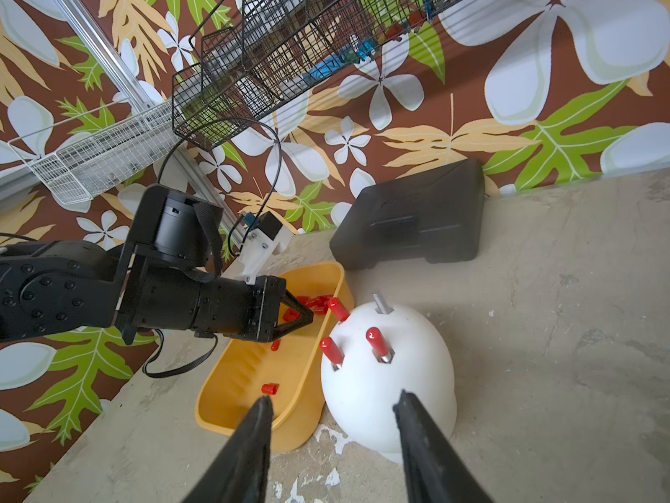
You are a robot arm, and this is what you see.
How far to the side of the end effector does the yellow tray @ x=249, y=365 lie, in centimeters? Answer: Left 12.8 cm
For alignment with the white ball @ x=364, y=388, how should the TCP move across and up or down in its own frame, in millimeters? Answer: Right 22 mm, then down 89 mm
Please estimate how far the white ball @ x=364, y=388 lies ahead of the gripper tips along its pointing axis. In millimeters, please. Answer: 81 mm
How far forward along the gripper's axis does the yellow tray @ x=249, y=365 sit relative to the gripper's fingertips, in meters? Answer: 0.243 m
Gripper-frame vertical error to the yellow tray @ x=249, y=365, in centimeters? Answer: Down 24.5 cm
